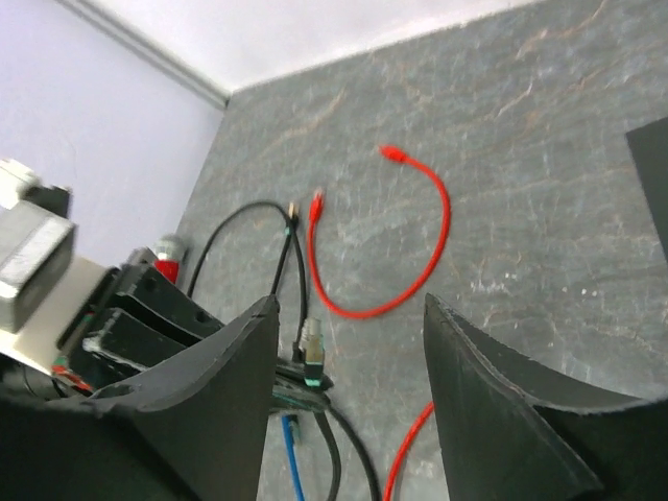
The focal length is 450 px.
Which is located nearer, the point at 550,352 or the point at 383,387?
the point at 550,352

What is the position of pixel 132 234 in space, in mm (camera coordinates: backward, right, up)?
(-849, -372, 30)

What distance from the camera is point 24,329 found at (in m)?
0.204

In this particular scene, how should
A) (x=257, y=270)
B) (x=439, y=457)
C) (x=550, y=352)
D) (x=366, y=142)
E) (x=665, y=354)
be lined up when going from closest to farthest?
1. (x=665, y=354)
2. (x=550, y=352)
3. (x=439, y=457)
4. (x=366, y=142)
5. (x=257, y=270)

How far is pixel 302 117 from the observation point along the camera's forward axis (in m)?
0.672

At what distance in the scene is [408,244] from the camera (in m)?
0.446

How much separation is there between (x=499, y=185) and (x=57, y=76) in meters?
0.731

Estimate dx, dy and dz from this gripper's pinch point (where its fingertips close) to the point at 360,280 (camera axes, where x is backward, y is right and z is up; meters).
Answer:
(-0.325, 0.023, -0.014)

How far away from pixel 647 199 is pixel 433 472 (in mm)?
252

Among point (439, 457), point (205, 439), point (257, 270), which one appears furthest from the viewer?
point (257, 270)

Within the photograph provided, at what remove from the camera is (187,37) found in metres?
0.772

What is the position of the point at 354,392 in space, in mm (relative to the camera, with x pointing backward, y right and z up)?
(-427, 20, -135)

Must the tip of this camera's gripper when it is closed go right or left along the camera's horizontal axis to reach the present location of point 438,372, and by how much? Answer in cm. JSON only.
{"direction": "right", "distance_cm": 2.2}

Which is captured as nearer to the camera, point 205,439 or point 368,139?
point 205,439

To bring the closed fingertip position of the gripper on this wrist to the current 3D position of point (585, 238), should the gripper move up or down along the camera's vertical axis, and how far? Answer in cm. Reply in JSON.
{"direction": "up", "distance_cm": 2.7}

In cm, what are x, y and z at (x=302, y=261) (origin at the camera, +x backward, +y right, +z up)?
(-54.4, -3.7, -1.3)

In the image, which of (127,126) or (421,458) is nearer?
(421,458)

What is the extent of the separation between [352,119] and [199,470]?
553 mm

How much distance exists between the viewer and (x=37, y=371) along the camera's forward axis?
0.802ft

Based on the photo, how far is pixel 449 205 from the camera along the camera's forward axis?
42.8 centimetres

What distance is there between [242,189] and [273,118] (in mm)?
126

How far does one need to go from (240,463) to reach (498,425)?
5.8 cm

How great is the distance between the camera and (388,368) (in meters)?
0.410

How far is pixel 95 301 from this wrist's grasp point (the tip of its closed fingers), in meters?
0.147

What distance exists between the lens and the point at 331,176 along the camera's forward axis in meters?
0.572

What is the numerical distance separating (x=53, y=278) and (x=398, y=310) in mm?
292

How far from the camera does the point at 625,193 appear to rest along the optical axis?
12.61 inches
